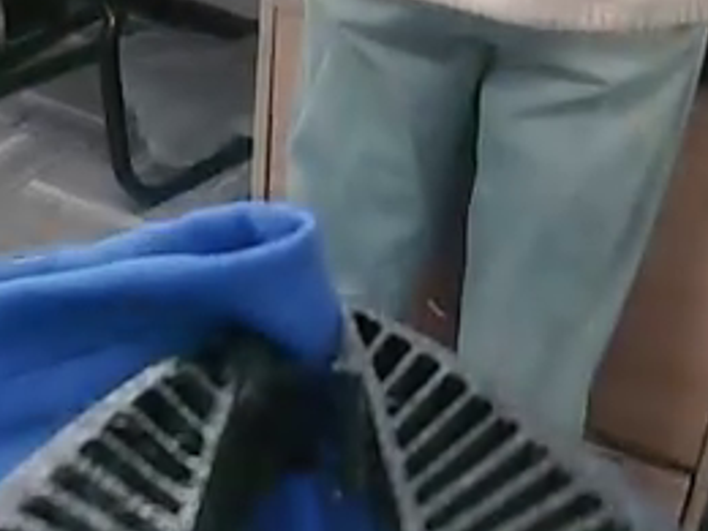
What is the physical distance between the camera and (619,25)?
0.842 meters

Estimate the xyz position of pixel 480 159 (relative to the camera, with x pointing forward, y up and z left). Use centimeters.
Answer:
(98.0, 8.4, -10.1)

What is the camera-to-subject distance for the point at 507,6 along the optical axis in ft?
2.732

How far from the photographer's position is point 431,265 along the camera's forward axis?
3.504ft

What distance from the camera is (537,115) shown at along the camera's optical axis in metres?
0.911

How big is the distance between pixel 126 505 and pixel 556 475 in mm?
34

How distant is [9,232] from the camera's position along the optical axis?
1.704 meters

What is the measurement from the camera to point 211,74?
6.784 ft

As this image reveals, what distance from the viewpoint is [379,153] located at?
3.198ft

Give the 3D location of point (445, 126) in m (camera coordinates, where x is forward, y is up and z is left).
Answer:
(0.967, 0.109, -0.072)

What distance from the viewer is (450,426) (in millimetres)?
109

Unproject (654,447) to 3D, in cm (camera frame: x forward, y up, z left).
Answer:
(124.0, -17.9, -29.7)

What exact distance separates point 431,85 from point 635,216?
0.628ft

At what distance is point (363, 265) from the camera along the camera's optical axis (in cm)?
103.4
